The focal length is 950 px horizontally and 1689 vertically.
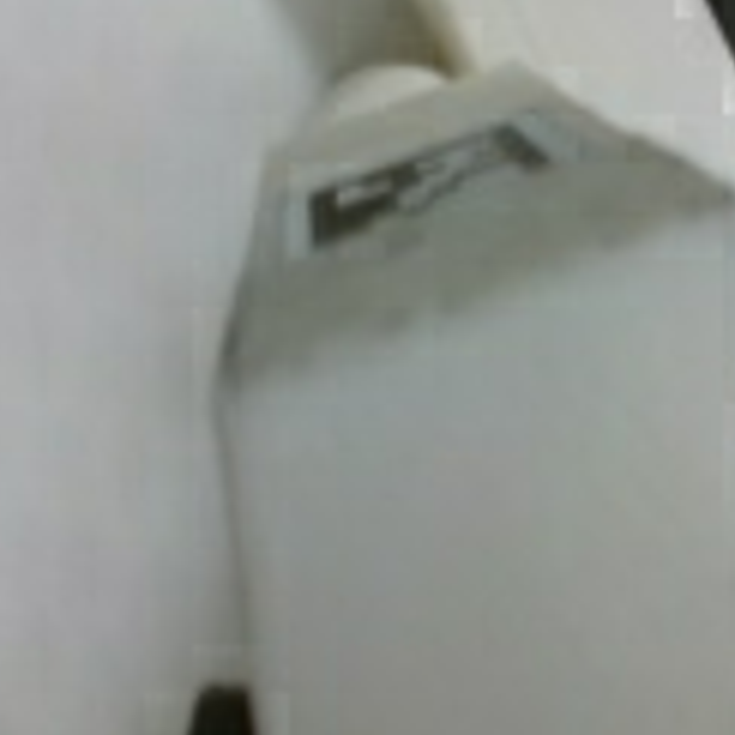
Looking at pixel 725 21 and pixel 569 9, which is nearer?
pixel 569 9

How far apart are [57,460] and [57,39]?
35 millimetres

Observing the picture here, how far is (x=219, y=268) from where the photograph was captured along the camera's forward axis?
149 mm

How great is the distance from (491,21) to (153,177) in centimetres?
5.4

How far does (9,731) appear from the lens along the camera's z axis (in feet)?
0.498

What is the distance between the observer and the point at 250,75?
0.481ft

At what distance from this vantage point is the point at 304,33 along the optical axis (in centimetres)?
14.7

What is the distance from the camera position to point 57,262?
0.146 metres

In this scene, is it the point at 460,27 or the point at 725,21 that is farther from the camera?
the point at 725,21

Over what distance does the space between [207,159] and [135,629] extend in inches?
1.67

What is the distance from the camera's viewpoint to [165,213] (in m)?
0.147

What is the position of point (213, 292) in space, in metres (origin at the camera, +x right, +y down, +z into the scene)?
(-0.024, -0.007, 0.149)

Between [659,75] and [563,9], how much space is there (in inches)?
0.59

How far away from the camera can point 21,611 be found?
0.150m

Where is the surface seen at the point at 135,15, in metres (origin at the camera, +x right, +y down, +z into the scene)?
(-0.034, -0.030, 0.144)

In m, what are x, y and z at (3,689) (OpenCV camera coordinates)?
(-0.054, 0.027, 0.151)

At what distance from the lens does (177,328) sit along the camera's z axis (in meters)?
0.149

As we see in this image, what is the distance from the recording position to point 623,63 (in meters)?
0.127

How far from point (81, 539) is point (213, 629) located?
0.021 metres
